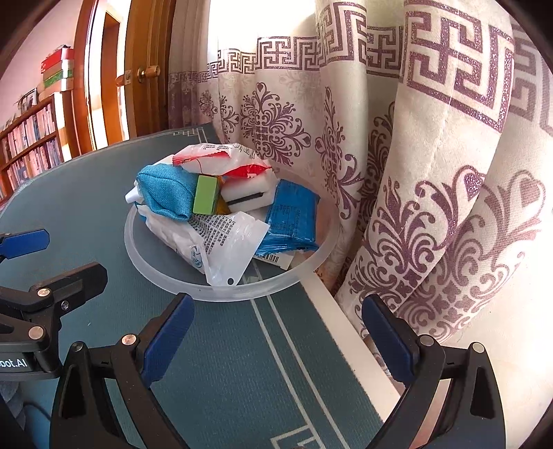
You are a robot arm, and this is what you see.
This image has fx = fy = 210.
**Question:** Which one is farther, camera-wise: the red-and-white packet at (221, 161) or the patterned curtain at (432, 173)?
(A) the patterned curtain (B) the red-and-white packet
**Answer:** (B)

**Question:** need distance the blue packet at (294, 216) to the white sponge at (248, 199)
(A) 4.5 centimeters (B) 2.4 centimeters
**Answer:** (A)

**Question:** I'd like the distance from the camera to the white sponge at (248, 199).
(A) 31.7 centimeters (B) 19.2 centimeters
**Answer:** (B)

**Question:** For a two-finger grasp, how wide is the blue packet at (294, 216)?
(A) 2.2 centimeters (B) 4.4 centimeters
**Answer:** (B)

**Question:** Which would the camera see as farther away: the green block at (206, 195) or the blue packet at (294, 216)?
(A) the blue packet (B) the green block
**Answer:** (A)

